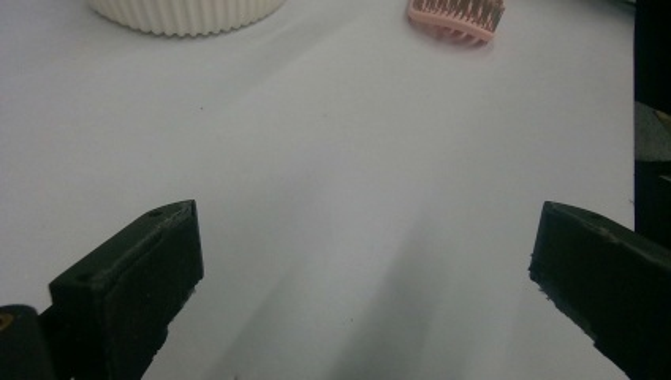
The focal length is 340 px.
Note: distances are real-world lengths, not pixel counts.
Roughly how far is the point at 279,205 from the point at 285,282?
3.7 centimetres

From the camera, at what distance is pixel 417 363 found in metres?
0.126

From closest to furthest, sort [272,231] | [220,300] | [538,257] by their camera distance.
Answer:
[538,257] → [220,300] → [272,231]

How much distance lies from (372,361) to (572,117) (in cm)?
21.8

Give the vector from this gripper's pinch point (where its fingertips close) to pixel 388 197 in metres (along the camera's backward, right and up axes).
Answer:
(-0.056, 0.016, 0.004)

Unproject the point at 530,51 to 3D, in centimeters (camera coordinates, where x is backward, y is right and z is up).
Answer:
(-28.4, 16.3, 11.6)

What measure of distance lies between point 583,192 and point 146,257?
219 mm

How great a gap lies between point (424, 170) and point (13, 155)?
19.3 centimetres

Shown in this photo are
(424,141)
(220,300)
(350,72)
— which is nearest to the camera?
(220,300)

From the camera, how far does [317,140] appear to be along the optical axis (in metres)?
0.185

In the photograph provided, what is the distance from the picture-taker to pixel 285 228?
151mm

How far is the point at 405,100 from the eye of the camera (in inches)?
8.56

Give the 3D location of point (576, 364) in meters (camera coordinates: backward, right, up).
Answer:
(-0.134, 0.095, -0.069)

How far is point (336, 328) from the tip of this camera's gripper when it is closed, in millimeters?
48

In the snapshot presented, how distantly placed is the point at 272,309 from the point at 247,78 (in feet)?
0.458

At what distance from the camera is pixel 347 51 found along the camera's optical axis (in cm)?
24.0

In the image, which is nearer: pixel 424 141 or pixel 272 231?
pixel 272 231

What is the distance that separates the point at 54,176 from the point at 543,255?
186 millimetres

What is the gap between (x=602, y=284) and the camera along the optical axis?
0.233ft

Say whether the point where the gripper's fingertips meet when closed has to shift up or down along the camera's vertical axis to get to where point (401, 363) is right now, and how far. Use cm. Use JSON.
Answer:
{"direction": "down", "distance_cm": 5.6}

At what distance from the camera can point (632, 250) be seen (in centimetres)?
6.5

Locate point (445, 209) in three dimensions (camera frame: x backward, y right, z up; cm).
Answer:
(-17.0, 5.4, -1.0)

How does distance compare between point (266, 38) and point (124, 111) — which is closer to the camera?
point (124, 111)

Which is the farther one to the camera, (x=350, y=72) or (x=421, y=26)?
(x=421, y=26)

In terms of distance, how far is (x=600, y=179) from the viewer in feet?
0.662

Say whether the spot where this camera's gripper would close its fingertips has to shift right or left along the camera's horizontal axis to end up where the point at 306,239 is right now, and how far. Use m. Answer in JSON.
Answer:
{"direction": "left", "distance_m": 0.022}

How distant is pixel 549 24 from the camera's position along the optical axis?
1.051 feet
